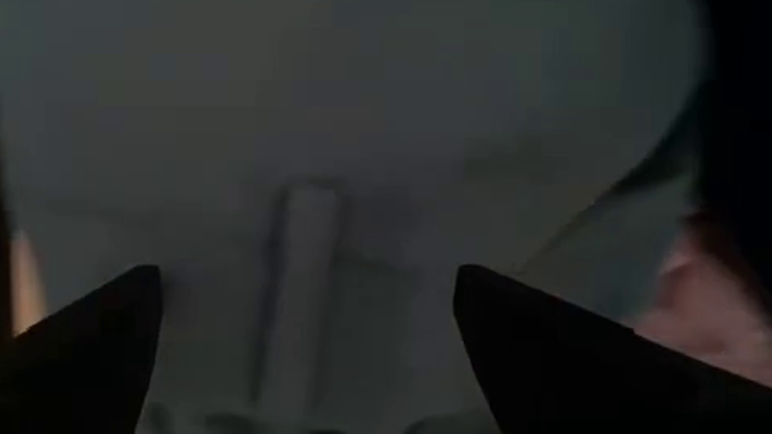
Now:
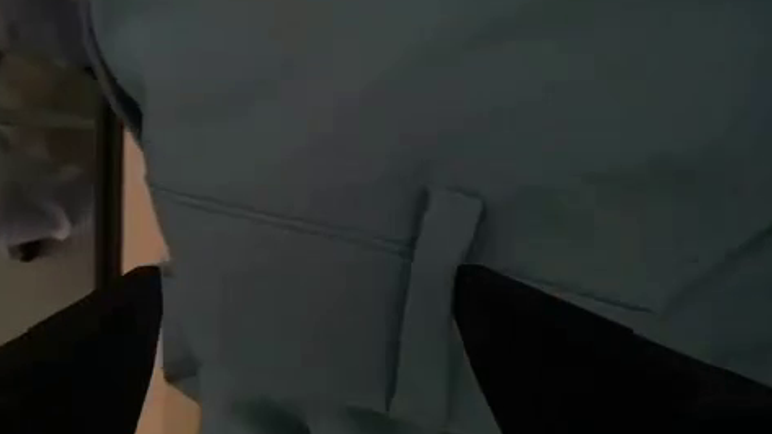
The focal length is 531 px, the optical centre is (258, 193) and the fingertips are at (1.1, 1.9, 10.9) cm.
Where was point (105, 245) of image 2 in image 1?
out of view
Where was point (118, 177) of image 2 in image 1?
[3, 171]
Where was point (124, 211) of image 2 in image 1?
[7, 209]
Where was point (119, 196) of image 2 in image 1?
[2, 194]
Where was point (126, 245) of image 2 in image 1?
[12, 243]
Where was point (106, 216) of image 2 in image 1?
out of view
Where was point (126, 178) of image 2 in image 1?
[3, 175]
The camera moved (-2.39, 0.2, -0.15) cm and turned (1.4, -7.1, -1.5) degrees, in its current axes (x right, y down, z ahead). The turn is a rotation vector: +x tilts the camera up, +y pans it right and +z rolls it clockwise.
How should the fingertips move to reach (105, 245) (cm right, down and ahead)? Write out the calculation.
In image 1: out of view, so can't triangulate
Estimated depth ≈ 35.0 cm
Right of the camera = (x − centre x) × depth ÷ focal length = (105 − 258) × 35.0 ÷ 531 = -10.1 cm
Down from the camera = (y − centre y) × depth ÷ focal length = (245 − 193) × 35.0 ÷ 531 = 3.4 cm
From the fingertips = (right, down, depth) − fingertips = (-10.1, 3.4, 35.0) − (1.1, 1.9, 10.9) = (-11.2, 1.5, 24.1) cm
Is that point where the fingertips would close? no
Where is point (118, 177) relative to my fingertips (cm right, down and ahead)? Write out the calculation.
In image 1: (3, 171)
Lens distortion: small
Corrected for the turn = (3, 171) rotated by (-1.4, 7.1, 1.5) degrees = (80, 179)
Parallax in x = 80 − 118 = -38 px
Pixels from centre = 80 − 258 = -178 px
Depth = (focal length × move right − pixels from centre × move ahead) ÷ parallax = (531 × (-2.39) − (-178) × (-0.15)) ÷ (-38) = (-1269.09 − 26.7) ÷ (-38) = -1295.79 ÷ (-38) = 34.1 cm
Right of the camera = (x − centre x) × depth ÷ focal length = (118 − 258) × 34.1 ÷ 531 = -9.0 cm
Down from the camera = (y − centre y) × depth ÷ focal length = (177 − 193) × 34.1 ÷ 531 = -1.0 cm
From the fingertips = (right, down, depth) − fingertips = (-9.0, -1.0, 34.1) − (1.1, 1.9, 10.9) = (-10.1, -2.9, 23.2) cm
Is that point where the fingertips would close? no
